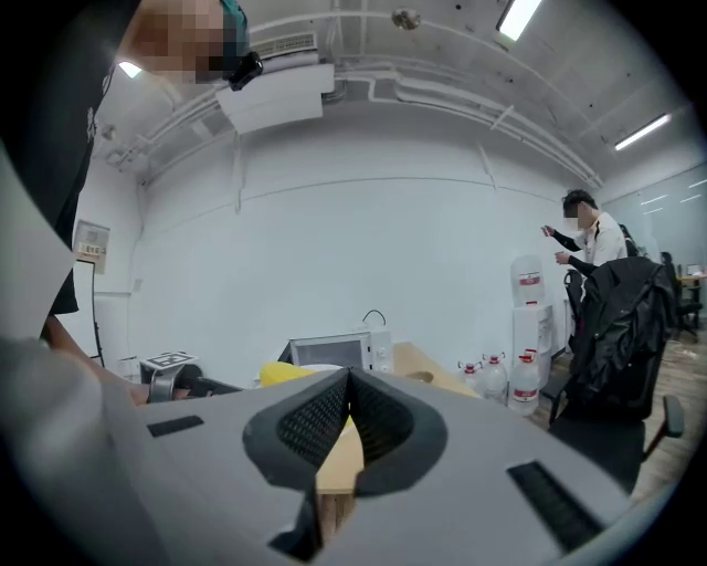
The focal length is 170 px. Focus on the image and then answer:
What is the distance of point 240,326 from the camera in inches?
44.14

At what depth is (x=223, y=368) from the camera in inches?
43.06

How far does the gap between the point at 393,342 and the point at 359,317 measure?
306mm

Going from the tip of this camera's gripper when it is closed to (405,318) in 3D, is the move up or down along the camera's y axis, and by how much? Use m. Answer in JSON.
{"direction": "down", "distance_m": 0.194}

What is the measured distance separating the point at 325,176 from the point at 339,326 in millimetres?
1188

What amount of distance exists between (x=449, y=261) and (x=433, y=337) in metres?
0.597

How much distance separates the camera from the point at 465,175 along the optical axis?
49.43 inches

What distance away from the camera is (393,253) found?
1.186 metres

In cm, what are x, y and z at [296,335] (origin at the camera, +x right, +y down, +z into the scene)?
(-40.7, 36.3, 113.2)

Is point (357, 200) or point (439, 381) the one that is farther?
point (357, 200)

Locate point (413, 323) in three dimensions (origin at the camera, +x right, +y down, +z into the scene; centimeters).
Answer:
(43.6, 28.1, 115.9)

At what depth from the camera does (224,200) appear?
117.9 cm

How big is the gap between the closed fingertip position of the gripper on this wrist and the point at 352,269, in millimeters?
1078

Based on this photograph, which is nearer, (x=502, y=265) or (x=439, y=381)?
(x=439, y=381)

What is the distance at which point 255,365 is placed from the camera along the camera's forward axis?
110.7cm

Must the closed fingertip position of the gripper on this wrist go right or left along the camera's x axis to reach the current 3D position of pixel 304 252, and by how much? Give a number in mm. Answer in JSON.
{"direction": "left", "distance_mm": 350}

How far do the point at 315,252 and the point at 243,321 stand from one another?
759 millimetres

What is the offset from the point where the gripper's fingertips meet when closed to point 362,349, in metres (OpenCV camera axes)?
(0.043, 0.200, 0.517)

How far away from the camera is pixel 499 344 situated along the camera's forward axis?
1159mm

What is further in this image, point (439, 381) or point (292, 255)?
point (292, 255)

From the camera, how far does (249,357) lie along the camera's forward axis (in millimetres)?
1109

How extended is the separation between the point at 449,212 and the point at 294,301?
4.630ft

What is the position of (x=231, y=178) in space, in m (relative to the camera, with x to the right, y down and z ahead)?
(-1.133, -0.984, 1.192)

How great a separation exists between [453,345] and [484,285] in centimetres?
56.1

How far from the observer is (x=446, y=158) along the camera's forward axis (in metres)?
1.265
